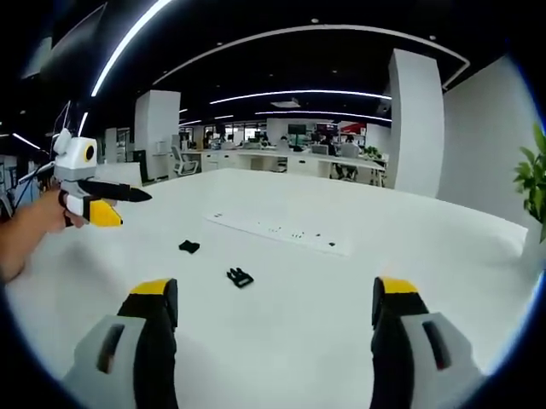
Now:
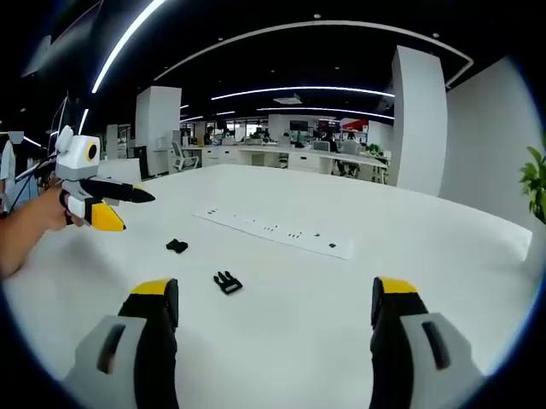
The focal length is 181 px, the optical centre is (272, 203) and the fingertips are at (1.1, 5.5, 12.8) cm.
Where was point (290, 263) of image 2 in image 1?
[295, 260]
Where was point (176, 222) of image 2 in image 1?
[184, 225]
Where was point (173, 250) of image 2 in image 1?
[186, 250]
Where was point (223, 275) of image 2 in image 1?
[235, 271]
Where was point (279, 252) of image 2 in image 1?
[284, 250]
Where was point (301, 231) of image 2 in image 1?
[303, 231]
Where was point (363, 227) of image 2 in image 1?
[361, 227]
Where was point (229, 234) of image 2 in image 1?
[237, 235]
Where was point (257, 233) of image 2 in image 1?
[262, 234]
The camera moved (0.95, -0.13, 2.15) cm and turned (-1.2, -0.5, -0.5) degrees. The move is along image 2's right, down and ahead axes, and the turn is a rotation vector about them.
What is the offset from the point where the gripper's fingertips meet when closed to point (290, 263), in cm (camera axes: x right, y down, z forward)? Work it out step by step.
In image 1: (295, 260)
Lens distortion: small
Without the rotation = (295, 260) rotated by (1.2, 0.5, 0.5) degrees = (296, 256)
Shift in y = 256 - 263 = -7 px, too small to triangulate
Depth ≈ 20.6 cm
Right of the camera ≈ 2.2 cm
Down from the camera ≈ 7.2 cm
From the fingertips = (right, down, depth) - fingertips = (2.2, 7.2, 20.6) - (1.1, 5.5, 12.8) = (1.1, 1.7, 7.8) cm
Would closing now pinch that exact spot? no
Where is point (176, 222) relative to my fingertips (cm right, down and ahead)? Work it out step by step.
In image 1: (184, 225)
Lens distortion: too large to triangulate
Depth ≈ 28.9 cm
Right of the camera ≈ -17.1 cm
Down from the camera ≈ 3.5 cm
From the fingertips = (right, down, depth) - fingertips = (-17.1, 3.5, 28.9) - (1.1, 5.5, 12.8) = (-18.2, -2.0, 16.1) cm
Would closing now pinch that exact spot? no
